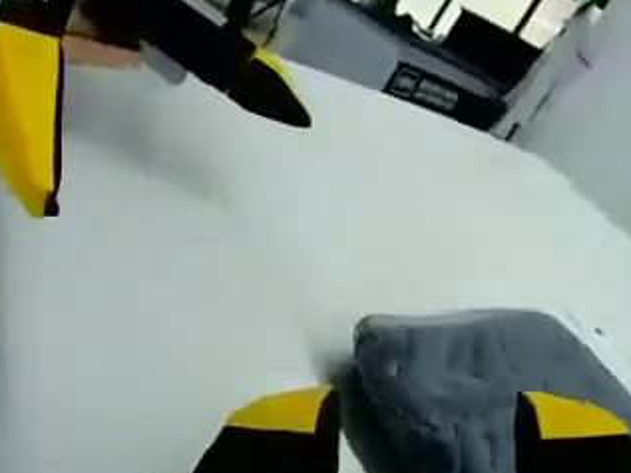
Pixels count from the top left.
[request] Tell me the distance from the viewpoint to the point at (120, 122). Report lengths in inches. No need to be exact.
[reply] About 10 in
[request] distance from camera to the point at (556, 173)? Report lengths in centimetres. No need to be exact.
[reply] About 89 cm
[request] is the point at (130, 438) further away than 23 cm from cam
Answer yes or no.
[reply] No
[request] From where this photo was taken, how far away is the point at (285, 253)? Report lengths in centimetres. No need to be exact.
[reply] About 22 cm
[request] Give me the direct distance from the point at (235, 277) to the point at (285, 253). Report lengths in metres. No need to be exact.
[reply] About 0.04 m
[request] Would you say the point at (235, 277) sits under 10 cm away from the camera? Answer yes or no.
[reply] No
